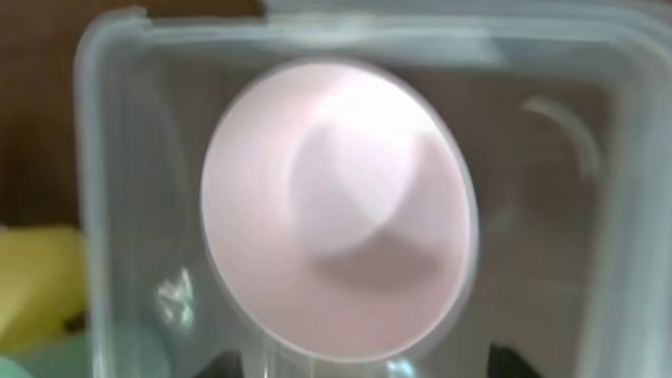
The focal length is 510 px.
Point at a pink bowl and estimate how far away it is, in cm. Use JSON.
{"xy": [339, 207], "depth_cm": 24.8}
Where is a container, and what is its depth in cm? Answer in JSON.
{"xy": [569, 80], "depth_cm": 20.0}
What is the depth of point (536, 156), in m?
0.210
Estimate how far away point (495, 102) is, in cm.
21.4
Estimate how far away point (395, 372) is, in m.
0.254
